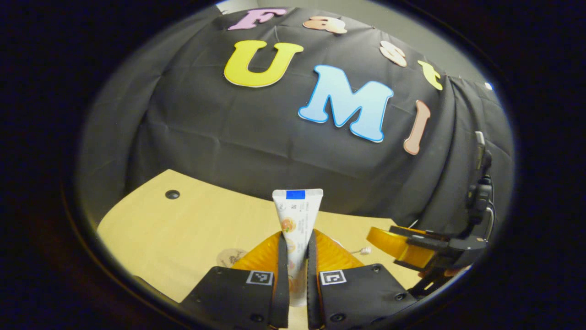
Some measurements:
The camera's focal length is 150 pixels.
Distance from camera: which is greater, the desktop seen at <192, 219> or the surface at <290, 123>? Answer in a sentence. Seen from the camera, of the desktop seen at <192, 219> and the surface at <290, 123> the further one is the surface at <290, 123>.
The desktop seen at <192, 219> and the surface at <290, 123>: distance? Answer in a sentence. The estimated distance from the surface at <290, 123> to the desktop seen at <192, 219> is 54.8 centimeters.
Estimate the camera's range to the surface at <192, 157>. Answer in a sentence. The camera sees the surface at <192, 157> at a depth of 60.1 centimeters.
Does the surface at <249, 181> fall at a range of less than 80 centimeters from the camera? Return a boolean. true
